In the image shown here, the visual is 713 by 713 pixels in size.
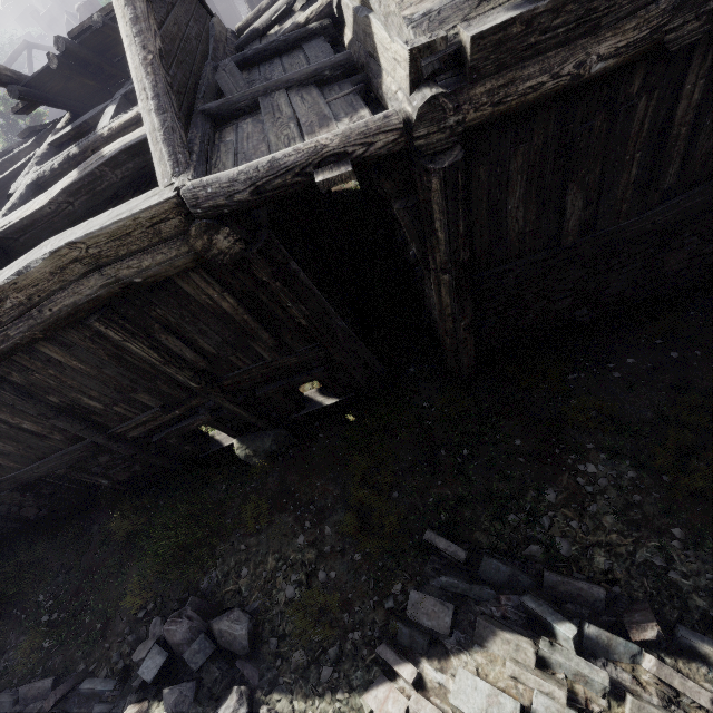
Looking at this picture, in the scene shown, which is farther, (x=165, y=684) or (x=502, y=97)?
(x=165, y=684)

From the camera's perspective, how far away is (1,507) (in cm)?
819

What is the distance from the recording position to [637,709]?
12.2 feet

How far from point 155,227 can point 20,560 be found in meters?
9.51

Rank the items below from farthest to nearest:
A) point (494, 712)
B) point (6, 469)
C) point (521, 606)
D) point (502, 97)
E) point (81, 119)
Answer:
point (81, 119), point (6, 469), point (521, 606), point (494, 712), point (502, 97)

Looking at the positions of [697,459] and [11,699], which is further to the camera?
[11,699]

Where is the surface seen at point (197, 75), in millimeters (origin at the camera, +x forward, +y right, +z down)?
(5871, -2614, -4633)

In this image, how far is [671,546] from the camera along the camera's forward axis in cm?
476

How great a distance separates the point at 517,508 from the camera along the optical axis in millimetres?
5613

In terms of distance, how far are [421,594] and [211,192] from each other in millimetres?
5936

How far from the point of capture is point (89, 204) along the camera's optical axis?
5.82m

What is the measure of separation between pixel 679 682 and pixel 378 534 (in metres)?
3.82

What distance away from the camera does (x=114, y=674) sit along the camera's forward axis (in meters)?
6.19

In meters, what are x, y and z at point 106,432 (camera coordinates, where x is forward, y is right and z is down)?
(6.70, -4.70, 1.43)

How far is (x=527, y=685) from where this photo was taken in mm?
3992

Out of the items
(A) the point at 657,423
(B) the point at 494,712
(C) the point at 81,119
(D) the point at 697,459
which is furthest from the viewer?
(C) the point at 81,119

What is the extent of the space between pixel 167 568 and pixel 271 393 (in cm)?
376

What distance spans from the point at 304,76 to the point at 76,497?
1027 cm

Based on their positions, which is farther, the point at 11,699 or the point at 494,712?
the point at 11,699

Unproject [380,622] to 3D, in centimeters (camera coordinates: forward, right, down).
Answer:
(529, 36, 394)

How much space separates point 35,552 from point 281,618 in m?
7.15

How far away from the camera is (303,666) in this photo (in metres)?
5.27

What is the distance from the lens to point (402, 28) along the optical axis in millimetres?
3576
